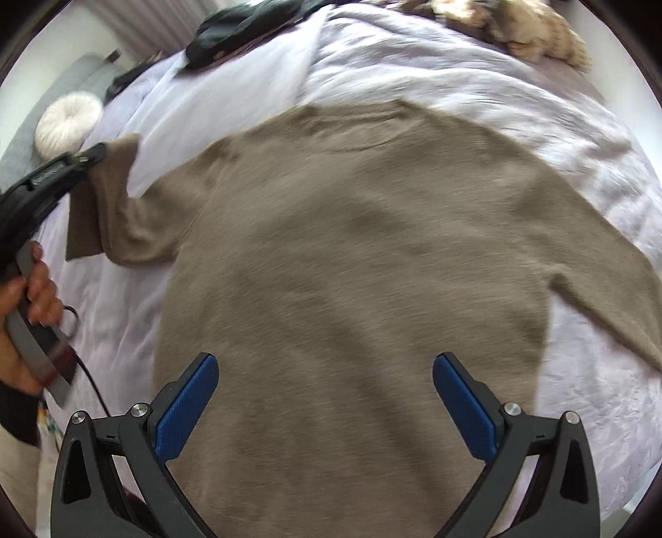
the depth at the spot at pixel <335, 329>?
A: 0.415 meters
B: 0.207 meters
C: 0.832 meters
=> B
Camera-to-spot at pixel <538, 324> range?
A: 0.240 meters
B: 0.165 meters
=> B
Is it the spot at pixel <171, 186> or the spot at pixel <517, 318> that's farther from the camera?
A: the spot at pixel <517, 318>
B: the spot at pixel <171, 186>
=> B
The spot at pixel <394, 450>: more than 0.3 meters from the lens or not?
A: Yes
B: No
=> B
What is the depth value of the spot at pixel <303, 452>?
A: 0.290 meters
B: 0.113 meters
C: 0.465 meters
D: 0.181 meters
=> D
